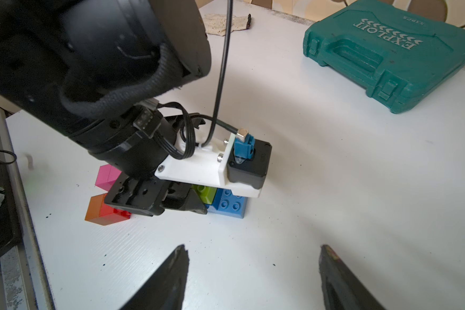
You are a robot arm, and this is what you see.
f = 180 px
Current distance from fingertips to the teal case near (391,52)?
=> Distance is 14.8 in.
